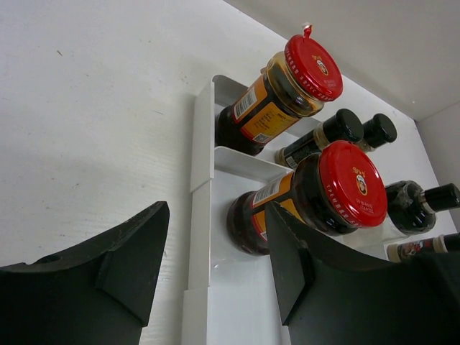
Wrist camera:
Question: remaining TCP advance to the red-capped bottle at [334, 190]?
Answer: Roughly 0.03 m

Question: Which way is the red-capped bottle at [334, 190], left or right of the gripper jaws?
Answer: Right

Question: What's the depth of the black lid at [343, 126] in this frame?
Answer: Roughly 0.29 m

Question: Quick one: lateral offset from the jaws to the yellow label at [270, 121]?
Answer: 0.05 m right

Question: Looking at the gripper, is the black lid at [343, 126] off to its left or its right?
Answer: Right

Question: The gripper needs to line up with the white divided tray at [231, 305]; what side-to-side move does that take?
Answer: 0.01 m right

Question: how far do the fingers have to go forward to get to the yellow label at [270, 121]
Answer: Roughly 0.13 m

